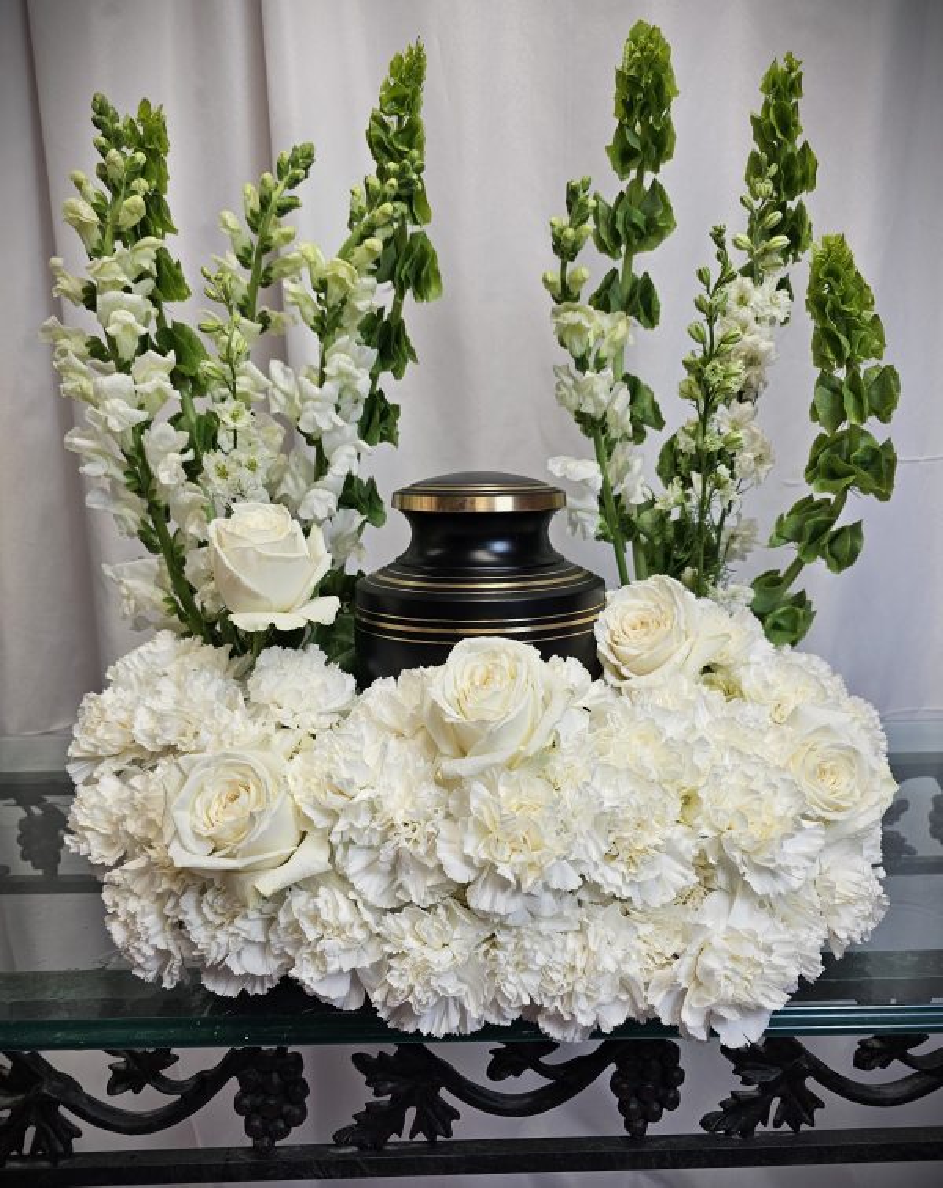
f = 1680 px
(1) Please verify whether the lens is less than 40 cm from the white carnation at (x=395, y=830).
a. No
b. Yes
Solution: a. No
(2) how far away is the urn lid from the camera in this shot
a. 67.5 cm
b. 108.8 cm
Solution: b. 108.8 cm
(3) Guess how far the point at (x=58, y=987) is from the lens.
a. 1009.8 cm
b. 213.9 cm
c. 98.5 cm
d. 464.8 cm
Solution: c. 98.5 cm
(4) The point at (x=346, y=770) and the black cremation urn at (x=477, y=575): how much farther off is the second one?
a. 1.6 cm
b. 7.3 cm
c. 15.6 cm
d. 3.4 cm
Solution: c. 15.6 cm
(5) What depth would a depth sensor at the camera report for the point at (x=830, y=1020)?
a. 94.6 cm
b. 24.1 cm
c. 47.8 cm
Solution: a. 94.6 cm
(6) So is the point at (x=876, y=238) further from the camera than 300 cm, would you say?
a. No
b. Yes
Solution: a. No
